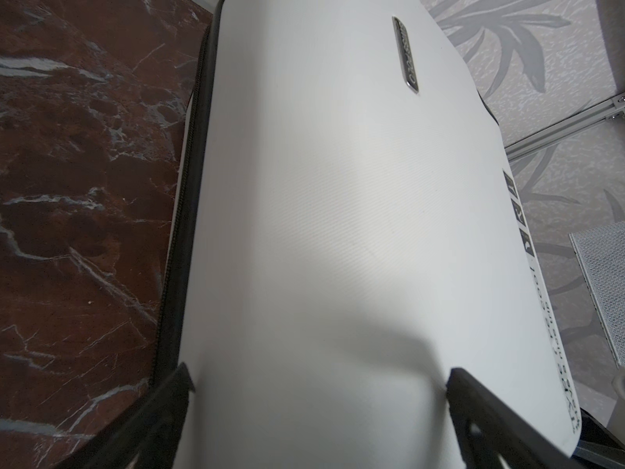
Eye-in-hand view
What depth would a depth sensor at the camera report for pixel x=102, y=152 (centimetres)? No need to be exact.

24 cm

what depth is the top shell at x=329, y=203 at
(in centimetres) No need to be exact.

10 cm

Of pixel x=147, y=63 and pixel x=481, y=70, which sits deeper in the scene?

Pixel x=481, y=70

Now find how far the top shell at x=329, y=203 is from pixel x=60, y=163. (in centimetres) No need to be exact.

25 cm

